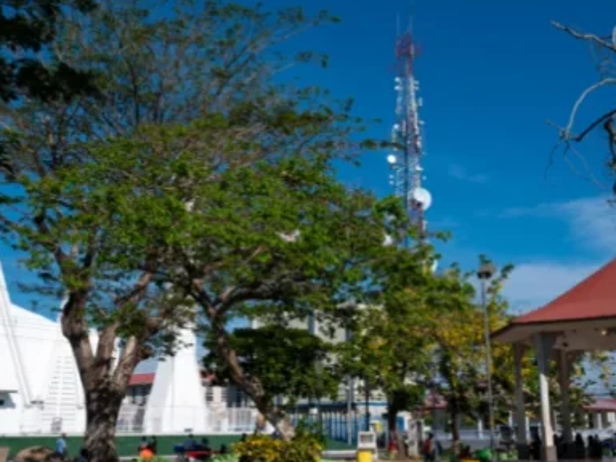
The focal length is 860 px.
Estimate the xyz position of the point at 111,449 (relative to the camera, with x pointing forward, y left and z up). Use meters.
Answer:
(24.72, 5.49, -6.09)

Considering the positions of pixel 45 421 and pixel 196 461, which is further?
pixel 45 421

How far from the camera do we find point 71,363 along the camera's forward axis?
166 ft

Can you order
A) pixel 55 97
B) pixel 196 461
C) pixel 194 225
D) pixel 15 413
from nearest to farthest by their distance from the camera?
pixel 55 97
pixel 194 225
pixel 196 461
pixel 15 413

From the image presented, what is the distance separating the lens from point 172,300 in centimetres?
2281

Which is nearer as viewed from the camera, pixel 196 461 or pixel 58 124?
pixel 58 124

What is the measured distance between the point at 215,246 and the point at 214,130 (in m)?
3.94

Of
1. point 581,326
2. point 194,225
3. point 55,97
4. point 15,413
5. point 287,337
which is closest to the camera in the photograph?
point 55,97

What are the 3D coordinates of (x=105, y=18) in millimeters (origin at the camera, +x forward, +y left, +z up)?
(21961, 5225, 5476)

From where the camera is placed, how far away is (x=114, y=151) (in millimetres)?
17467

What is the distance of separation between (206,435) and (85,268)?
34326 millimetres

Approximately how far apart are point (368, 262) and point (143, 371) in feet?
159

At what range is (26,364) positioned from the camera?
48.5 metres

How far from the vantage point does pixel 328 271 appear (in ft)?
59.2

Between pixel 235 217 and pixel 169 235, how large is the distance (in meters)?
1.32

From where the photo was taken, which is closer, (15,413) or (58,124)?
(58,124)

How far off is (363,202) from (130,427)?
36.1 metres

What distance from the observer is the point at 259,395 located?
55.9ft

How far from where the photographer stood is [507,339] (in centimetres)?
2413

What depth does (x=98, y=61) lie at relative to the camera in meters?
21.8

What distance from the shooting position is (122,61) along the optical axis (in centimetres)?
2203

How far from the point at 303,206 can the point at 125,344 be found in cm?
1116

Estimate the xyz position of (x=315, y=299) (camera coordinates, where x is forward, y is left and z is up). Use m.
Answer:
(18.02, -0.15, -1.40)
